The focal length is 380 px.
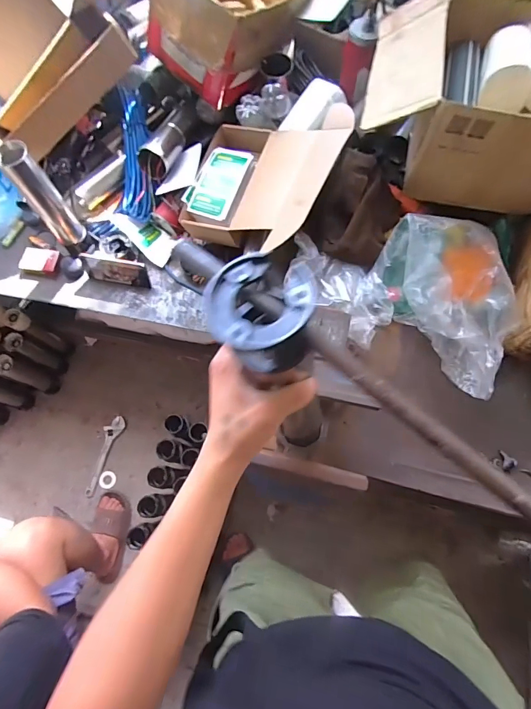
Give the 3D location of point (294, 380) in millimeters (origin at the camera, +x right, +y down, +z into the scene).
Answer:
(25, 23, 327)

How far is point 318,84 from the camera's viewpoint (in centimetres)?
85.1

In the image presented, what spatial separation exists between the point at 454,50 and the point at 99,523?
63.82 inches

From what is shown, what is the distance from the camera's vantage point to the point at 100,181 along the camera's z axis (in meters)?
0.97

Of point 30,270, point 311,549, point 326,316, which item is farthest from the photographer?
point 311,549

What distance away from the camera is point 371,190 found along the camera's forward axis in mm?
726

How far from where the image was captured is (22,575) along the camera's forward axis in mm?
880

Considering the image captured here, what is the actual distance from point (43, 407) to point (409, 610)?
144.5 cm

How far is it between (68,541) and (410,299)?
1.00m

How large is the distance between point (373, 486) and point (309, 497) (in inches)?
8.78

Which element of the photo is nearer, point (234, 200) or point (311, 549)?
point (234, 200)

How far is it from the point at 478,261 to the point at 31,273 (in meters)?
1.01

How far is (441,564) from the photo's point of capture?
1219 millimetres

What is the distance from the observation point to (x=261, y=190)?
32.69 inches

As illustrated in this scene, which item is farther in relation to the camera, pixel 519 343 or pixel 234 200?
pixel 234 200

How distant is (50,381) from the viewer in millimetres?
1504

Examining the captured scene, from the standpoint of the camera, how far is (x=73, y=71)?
85.9 cm

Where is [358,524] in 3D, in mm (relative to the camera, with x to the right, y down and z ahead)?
(311, 566, 1278)

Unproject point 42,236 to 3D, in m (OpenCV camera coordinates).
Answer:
(-0.589, -0.311, 1.014)

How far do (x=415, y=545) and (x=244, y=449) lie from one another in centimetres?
120.8

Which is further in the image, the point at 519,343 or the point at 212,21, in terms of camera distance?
the point at 212,21

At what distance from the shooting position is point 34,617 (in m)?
0.80

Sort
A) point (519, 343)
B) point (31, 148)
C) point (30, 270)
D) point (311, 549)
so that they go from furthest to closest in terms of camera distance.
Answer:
point (311, 549), point (30, 270), point (31, 148), point (519, 343)
